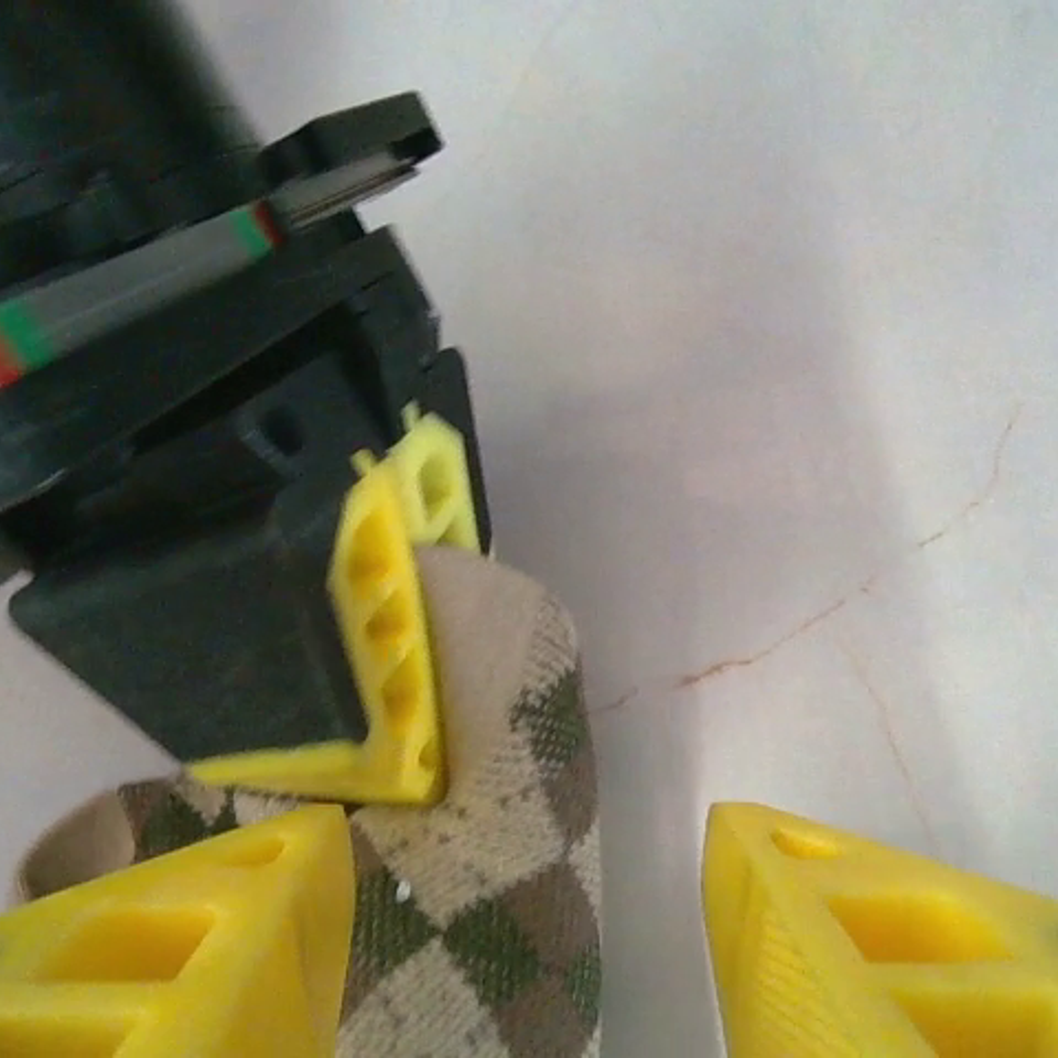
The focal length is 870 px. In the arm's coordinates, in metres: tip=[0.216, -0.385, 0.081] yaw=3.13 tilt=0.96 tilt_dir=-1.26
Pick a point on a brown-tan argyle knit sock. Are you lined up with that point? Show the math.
Brown-tan argyle knit sock: pixel (474, 953)
Going straight down, the gripper lands at: (686, 880)
Gap right in the picture ≈ -0.021 m
Gap up in the picture ≈ -0.010 m
Picture right, in the arm's axes = (cos(yaw), sin(yaw)) = (cos(3.13), sin(3.13)) = (-1.000, 0.012)
Picture up, in the arm's axes = (-sin(yaw), cos(yaw)) = (-0.012, -1.000)
Move = gap right × picture right + gap up × picture up = -0.021 × (-1.000, 0.012) + (-0.010) × (-0.012, -1.000) = (0.021, 0.010) m
Goal = tip + move = (0.216, -0.385) + (0.021, 0.010) = (0.237, -0.375) m
Distance to move = √(0.021² + 0.010²) = 0.023 m
Lined up (within 0.02 m)? 0.023 ≥ 0.02, so no
